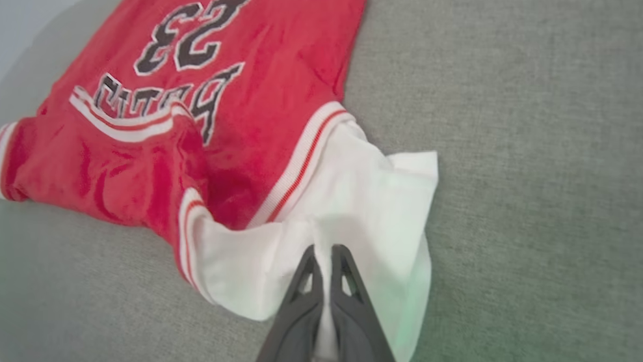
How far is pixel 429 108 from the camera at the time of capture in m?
0.162

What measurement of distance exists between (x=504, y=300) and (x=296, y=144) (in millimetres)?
115

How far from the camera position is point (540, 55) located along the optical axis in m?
0.156

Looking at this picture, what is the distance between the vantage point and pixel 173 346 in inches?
6.46

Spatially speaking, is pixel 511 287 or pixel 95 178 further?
pixel 95 178

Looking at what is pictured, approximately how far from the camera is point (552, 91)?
0.480 ft

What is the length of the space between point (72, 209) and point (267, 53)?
0.601 feet

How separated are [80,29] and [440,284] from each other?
51.4 centimetres

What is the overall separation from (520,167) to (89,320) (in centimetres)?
25.4

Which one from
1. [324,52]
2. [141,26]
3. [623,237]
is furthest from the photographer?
[141,26]

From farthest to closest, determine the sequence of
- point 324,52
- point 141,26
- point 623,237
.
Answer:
1. point 141,26
2. point 324,52
3. point 623,237

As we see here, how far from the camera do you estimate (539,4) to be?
6.69 inches

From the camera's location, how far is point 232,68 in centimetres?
22.2

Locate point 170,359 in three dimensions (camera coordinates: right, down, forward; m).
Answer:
(-0.079, 0.093, 0.162)

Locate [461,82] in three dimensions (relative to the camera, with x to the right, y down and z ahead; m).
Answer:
(0.070, -0.049, 0.163)

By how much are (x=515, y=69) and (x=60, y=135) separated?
325 mm

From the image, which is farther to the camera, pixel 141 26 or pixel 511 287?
pixel 141 26

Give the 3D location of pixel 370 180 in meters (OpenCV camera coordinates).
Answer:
(0.020, 0.000, 0.134)

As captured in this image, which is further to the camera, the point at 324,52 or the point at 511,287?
the point at 324,52

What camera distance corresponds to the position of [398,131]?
163mm

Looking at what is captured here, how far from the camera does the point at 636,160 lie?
0.124 metres

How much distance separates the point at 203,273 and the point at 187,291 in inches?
2.58

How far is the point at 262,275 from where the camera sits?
0.128 metres
